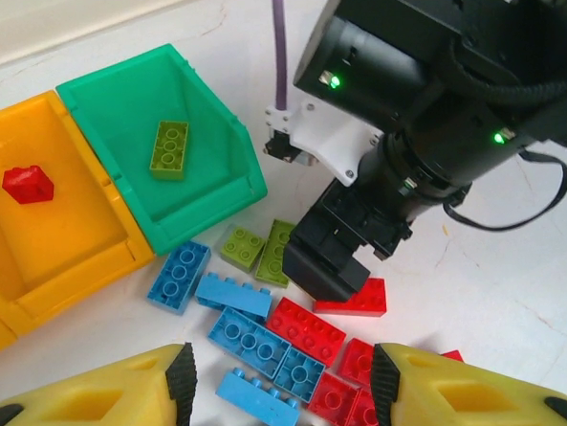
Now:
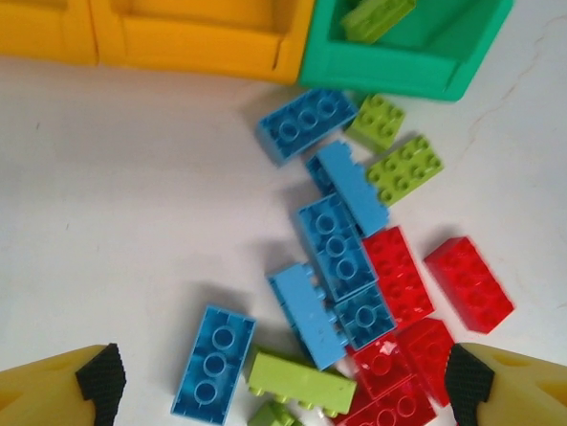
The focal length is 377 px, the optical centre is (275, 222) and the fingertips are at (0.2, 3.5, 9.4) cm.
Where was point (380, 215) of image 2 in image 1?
[262, 301]
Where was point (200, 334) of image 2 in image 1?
out of view
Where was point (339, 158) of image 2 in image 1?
[211, 283]
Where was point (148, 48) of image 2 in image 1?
[44, 305]
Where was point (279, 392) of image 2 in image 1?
out of view
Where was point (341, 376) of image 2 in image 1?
out of view
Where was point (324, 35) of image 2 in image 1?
[150, 222]
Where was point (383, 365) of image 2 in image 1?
[335, 398]
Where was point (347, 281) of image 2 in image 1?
[273, 358]
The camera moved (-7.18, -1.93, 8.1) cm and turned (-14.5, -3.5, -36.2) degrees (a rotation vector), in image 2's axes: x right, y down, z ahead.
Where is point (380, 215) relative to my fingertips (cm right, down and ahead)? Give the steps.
Match in image 1: (262, 301)
Lens distortion: small
Without the rotation = (262, 301) rotated by (14.5, 3.5, 36.2) degrees = (269, 195)
Shift in x = 269 - 380 = -111 px
Pixels from centre = 269 - 275 = -6 px
Depth = (focal length × move right - pixels from centre × move ahead) / shift = (377 × (-7.18) - (-6) × 8.1) / (-111) = (-2706.86 - (-48.6)) / (-111) = -2658.26 / (-111) = 23.9 cm
Right of the camera = (x - centre x) × depth / focal length = (380 - 275) × 23.9 / 377 = 6.7 cm
Down from the camera = (y - centre y) × depth / focal length = (215 - 222) × 23.9 / 377 = -0.4 cm
From the fingertips = (right, down, depth) - fingertips = (6.7, -0.4, 23.9) - (0.2, 3.5, 9.4) = (6.5, -3.9, 14.5) cm
Between the fingers? no
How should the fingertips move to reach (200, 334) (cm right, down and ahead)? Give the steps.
Match in image 1: out of view, so can't triangulate
Depth ≈ 22.2 cm
Right of the camera = (x - centre x) × depth / focal length = (200 - 275) × 22.2 / 377 = -4.4 cm
Down from the camera = (y - centre y) × depth / focal length = (334 - 222) × 22.2 / 377 = 6.6 cm
From the fingertips = (right, down, depth) - fingertips = (-4.4, 6.6, 22.2) - (0.2, 3.5, 9.4) = (-4.6, 3.1, 12.8) cm
Between the fingers? no
